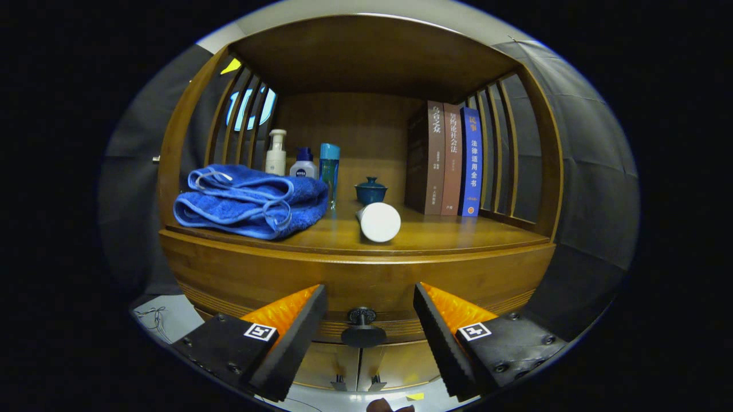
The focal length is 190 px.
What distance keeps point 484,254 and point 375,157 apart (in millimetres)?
395

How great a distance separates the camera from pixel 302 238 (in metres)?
0.167

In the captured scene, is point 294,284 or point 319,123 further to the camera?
point 319,123

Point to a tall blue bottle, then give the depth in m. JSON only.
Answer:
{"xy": [329, 169], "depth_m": 0.346}

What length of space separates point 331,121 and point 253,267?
458mm

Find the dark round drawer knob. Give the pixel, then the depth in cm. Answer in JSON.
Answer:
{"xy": [363, 332], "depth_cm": 10.3}

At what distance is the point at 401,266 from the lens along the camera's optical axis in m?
0.137

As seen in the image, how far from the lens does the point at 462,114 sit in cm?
30.9

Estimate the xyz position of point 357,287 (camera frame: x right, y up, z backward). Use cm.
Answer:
(-1.1, -6.7, -13.7)

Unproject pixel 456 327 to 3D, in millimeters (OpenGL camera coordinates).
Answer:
(45, -69, -73)

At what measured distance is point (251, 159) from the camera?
0.355 metres

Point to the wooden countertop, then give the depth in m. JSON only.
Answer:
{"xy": [446, 232], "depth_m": 0.219}

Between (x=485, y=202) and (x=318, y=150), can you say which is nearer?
(x=485, y=202)

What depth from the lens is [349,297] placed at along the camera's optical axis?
0.451ft

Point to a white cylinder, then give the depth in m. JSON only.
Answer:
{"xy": [379, 222], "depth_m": 0.169}

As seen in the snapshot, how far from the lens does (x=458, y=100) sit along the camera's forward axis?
0.411 meters

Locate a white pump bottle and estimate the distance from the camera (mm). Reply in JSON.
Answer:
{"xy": [275, 151], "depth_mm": 330}

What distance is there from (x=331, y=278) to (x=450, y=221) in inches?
8.77

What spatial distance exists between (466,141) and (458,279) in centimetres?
31.1

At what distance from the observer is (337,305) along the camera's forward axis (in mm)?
138

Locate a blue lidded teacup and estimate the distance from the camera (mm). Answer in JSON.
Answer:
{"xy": [371, 191], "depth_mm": 376}

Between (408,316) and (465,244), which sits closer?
(408,316)

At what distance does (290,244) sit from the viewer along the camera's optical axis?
0.150 metres
